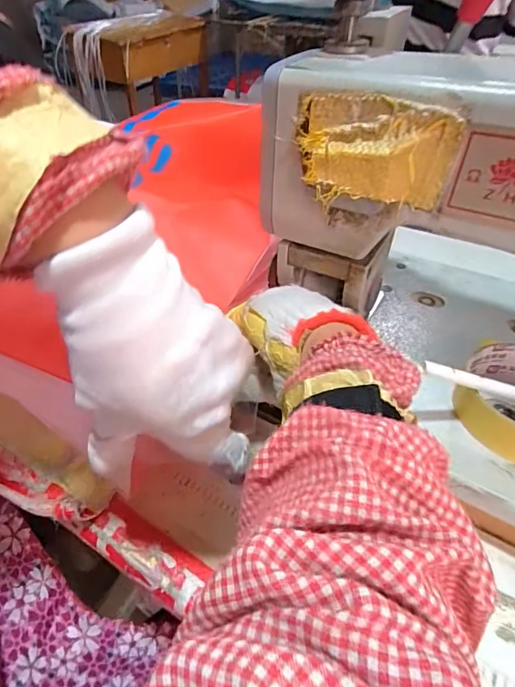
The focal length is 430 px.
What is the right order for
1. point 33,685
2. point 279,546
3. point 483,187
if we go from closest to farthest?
1. point 279,546
2. point 483,187
3. point 33,685

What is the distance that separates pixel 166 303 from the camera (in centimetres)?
17.5

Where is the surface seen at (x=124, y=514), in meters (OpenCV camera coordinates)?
(-0.094, 0.118, 0.304)

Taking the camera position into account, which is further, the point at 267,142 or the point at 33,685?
the point at 33,685

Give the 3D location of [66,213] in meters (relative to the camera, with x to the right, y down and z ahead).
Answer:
(-0.066, -0.046, 0.138)

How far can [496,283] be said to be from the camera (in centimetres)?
43.3

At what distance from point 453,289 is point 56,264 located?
378mm

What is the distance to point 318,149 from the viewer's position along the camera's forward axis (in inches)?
9.96

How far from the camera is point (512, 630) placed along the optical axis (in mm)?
279

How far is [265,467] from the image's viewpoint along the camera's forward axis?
0.19m

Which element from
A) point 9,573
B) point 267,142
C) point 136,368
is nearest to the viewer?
point 136,368

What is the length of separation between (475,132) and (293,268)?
15.6 cm

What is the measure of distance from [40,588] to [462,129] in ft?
1.63

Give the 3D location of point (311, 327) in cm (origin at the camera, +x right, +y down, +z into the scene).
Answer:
(2.9, -1.1, 24.9)

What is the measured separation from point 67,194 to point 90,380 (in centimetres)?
7.5

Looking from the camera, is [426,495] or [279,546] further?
[426,495]

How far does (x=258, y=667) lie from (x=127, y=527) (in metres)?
0.21

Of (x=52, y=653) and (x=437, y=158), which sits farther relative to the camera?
(x=52, y=653)

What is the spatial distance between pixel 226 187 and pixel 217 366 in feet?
0.97

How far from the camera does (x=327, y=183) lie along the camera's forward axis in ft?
0.85

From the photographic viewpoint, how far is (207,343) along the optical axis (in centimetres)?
19.4

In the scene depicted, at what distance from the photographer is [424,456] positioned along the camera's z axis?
0.18 metres

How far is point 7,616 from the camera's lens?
37.9 centimetres
